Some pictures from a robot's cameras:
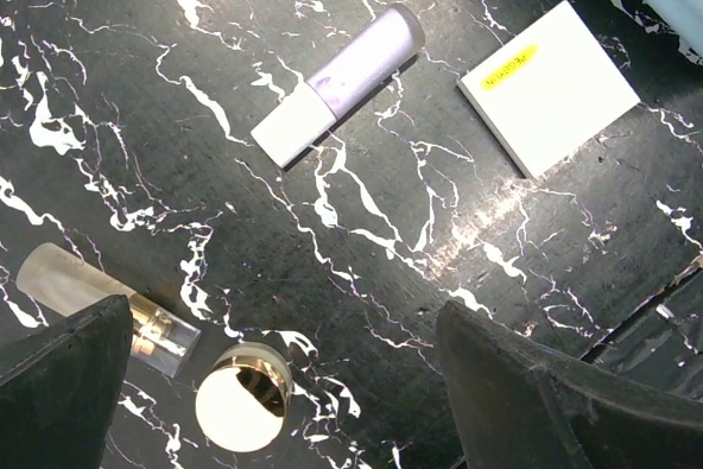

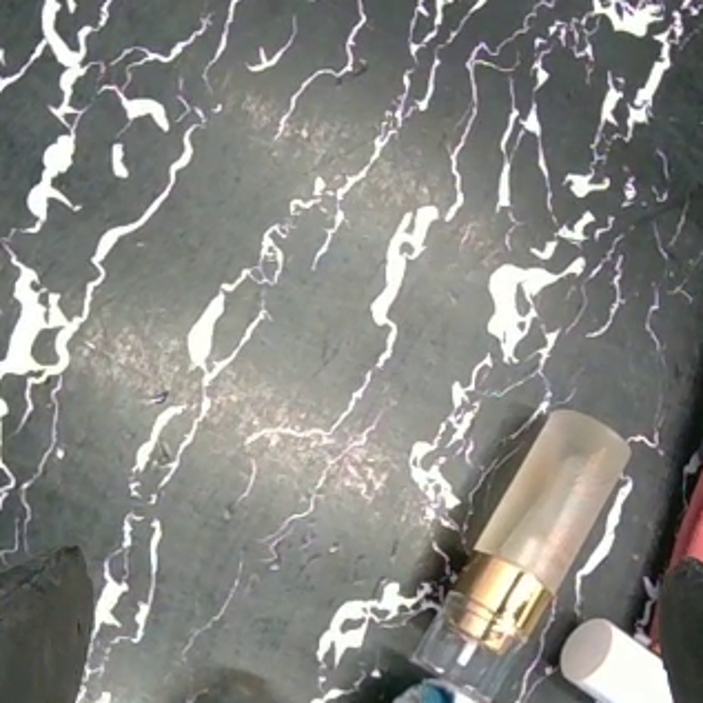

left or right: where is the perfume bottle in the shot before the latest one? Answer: Left
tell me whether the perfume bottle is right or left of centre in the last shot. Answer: Right
